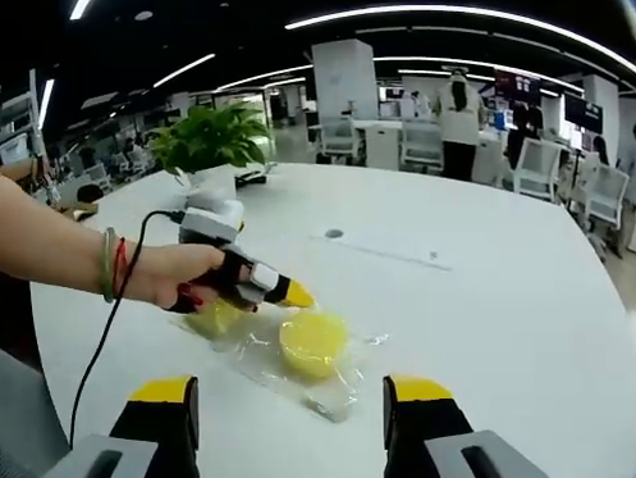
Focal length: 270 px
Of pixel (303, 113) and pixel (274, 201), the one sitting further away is pixel (303, 113).
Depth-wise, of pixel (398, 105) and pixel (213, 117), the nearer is pixel (213, 117).
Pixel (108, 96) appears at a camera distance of 13.0ft.
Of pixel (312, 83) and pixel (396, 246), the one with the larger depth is pixel (312, 83).
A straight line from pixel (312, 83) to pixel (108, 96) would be 15.0ft long.
